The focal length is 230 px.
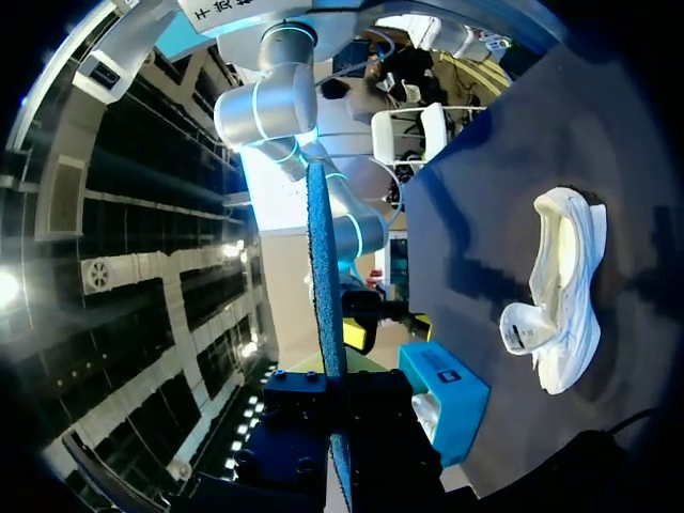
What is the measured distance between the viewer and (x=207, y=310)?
194.33 inches

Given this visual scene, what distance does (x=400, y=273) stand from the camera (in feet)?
6.135

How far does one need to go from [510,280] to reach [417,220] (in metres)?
0.570

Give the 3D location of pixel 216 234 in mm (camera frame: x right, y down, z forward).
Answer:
(-3444, -755, 5608)

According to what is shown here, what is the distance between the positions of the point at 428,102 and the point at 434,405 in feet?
7.296

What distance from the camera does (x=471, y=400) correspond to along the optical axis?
38.5 centimetres

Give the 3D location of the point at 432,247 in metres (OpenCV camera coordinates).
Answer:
(0.332, -0.051, 0.766)

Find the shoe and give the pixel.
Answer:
(561, 290)

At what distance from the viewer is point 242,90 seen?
28.1 centimetres

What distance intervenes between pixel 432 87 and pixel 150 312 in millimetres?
5397

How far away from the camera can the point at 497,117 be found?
0.312 metres

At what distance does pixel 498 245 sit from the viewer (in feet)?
1.313

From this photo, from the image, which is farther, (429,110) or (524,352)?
(429,110)

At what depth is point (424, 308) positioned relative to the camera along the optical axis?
855 mm

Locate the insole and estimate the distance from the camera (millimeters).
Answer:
[323,268], 79 millimeters

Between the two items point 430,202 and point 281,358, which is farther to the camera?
point 281,358

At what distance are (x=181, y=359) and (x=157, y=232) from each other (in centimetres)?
271.5

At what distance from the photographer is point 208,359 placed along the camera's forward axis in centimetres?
458.1
